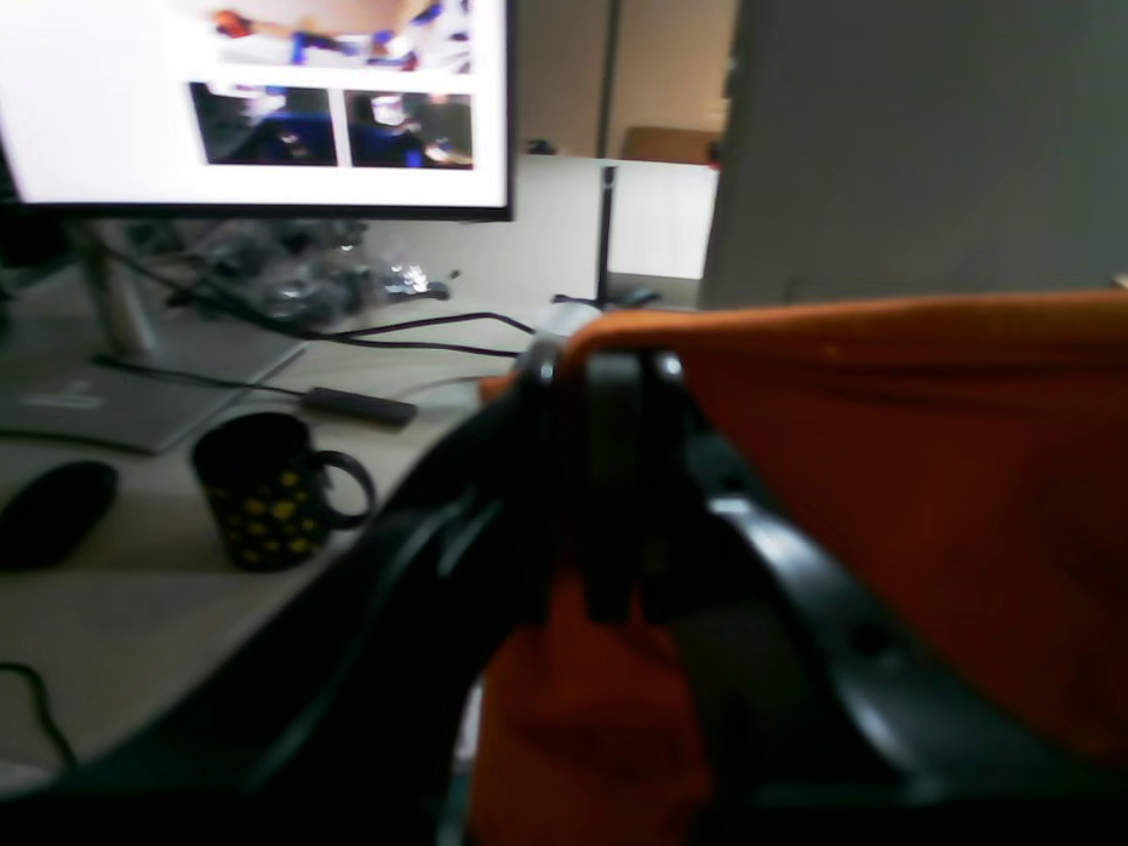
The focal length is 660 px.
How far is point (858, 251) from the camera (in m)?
0.718
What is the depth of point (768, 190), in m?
0.693
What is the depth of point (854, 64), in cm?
62.7
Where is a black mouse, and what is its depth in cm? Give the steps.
Position in the image: (47, 519)
Edges: (2, 570), (99, 463)
Size in the image = √((99 - 2)² + (570 - 463)²) = 144 px
Real size ≈ 10.9 cm
Depth = focal length × real size / size in the image = 660 × 10.9 / 144 = 50.0 cm
